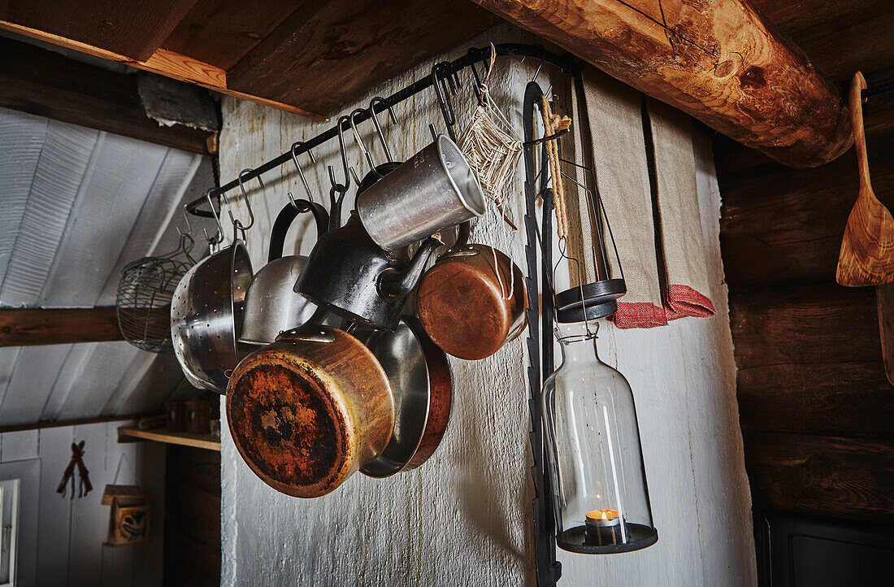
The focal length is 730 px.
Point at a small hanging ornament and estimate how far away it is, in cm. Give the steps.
Location: (492, 145)
Edge pixels: (492, 43), (513, 229)
Size in the image = √((513 − 492)² + (229 − 43)²) = 187 px
True size ≈ 20.3 cm
Depth = focal length × true size / size in the image = 730 × 20.3 / 187 = 79.2 cm
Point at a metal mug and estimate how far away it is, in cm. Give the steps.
Location: (421, 197)
Edge pixels: (365, 228), (471, 169)
Size in the image = √((471 − 365)² + (228 − 169)²) = 121 px
True size ≈ 12.4 cm
Depth = focal length × true size / size in the image = 730 × 12.4 / 121 = 74.8 cm
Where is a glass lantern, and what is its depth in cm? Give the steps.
Location: (595, 454)
Edge pixels: (575, 334), (610, 552)
Size in the image = √((610 − 575)² + (552 − 334)²) = 221 px
True size ≈ 23.5 cm
Depth = focal length × true size / size in the image = 730 × 23.5 / 221 = 77.6 cm
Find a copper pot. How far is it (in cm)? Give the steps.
Location: (310, 410)
Edge pixels: (257, 474), (362, 345)
Size in the image = √((362 − 257)² + (474 − 345)²) = 166 px
True size ≈ 17.2 cm
Depth = focal length × true size / size in the image = 730 × 17.2 / 166 = 75.6 cm
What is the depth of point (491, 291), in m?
0.71
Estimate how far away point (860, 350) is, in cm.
107.8
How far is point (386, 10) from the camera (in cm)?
87.5
